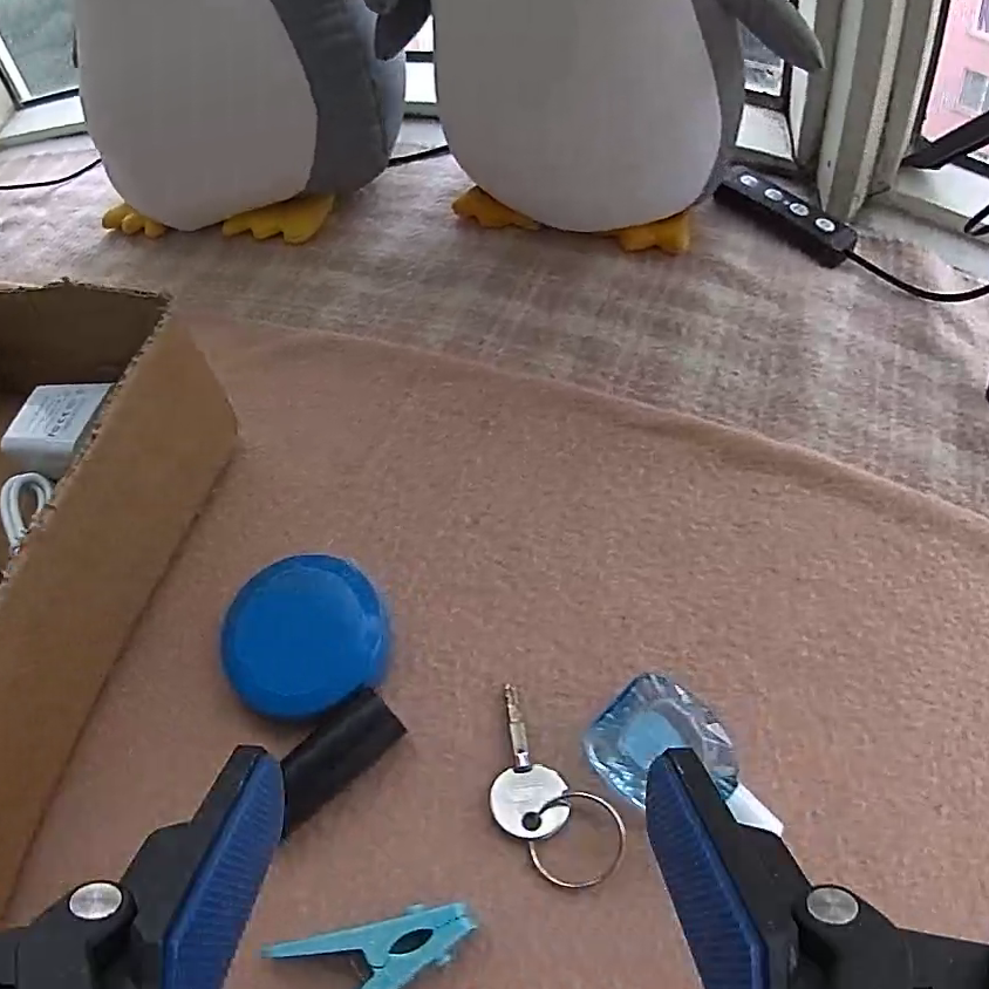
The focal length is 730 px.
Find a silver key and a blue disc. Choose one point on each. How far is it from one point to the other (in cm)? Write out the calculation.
Silver key: at (519, 792), depth: about 18.2 cm
Blue disc: at (305, 634), depth: about 19.9 cm
Gap in the image plane: about 7.1 cm
Depth gap = 19.9 - 18.2 = 1.7 cm
Distance = sqrt(gap in the image plane^2 + depth gap^2) = sqrt(7.1^2 + 1.7^2) = 7.3 cm
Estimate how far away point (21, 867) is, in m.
0.188
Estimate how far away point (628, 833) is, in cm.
17.4
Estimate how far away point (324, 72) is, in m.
0.254
